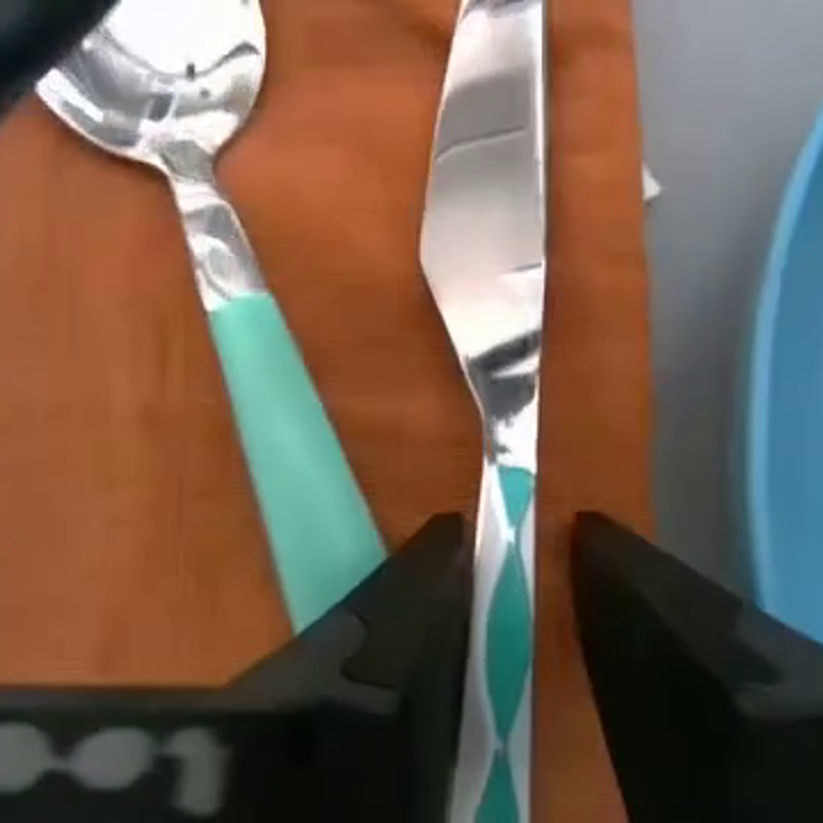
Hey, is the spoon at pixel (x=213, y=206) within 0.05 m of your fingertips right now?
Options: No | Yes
No
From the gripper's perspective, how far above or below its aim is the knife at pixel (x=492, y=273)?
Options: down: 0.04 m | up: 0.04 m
up: 0.04 m
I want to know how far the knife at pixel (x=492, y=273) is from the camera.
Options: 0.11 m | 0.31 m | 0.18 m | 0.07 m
0.11 m
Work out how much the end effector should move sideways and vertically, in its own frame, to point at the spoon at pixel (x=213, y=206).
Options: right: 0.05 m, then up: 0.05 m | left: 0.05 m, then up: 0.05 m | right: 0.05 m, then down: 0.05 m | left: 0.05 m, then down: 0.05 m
left: 0.05 m, then up: 0.05 m
